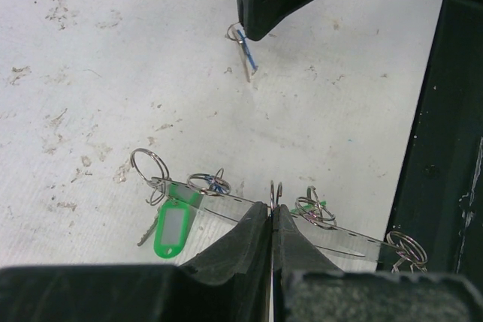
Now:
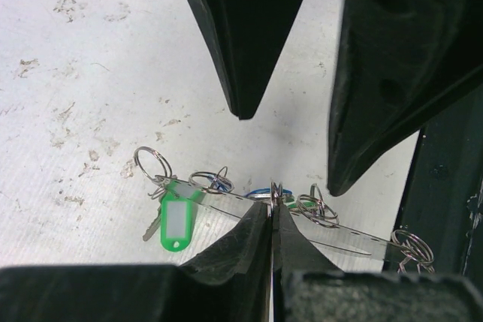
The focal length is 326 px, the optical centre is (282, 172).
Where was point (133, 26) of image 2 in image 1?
[125, 33]
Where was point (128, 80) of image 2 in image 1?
[120, 86]
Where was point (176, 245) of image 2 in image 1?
[169, 251]
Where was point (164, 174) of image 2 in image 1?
[161, 176]
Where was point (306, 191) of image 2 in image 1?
[303, 194]
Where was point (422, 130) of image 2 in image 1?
[413, 130]
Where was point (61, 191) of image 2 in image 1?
[53, 197]
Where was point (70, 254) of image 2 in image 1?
[62, 260]
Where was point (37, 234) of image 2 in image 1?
[30, 241]
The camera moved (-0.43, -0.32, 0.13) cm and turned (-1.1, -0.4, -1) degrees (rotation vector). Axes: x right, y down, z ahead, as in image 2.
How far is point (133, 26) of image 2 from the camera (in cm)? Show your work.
In image 1: (125, 33)
Lens distortion: small
With the camera's turn undone = (125, 33) rotated by (1.1, 0.4, 1) degrees = (129, 23)
Disparity in x = 129 − 133 = -4 px, too small to triangulate
Depth ≈ 30.2 cm
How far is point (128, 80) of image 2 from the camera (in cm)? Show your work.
In image 1: (120, 86)
Lens distortion: small
With the camera's turn undone = (120, 86) rotated by (1.1, 0.4, 1) degrees = (124, 77)
Disparity in x = 124 − 128 = -4 px, too small to triangulate
Depth ≈ 28.9 cm
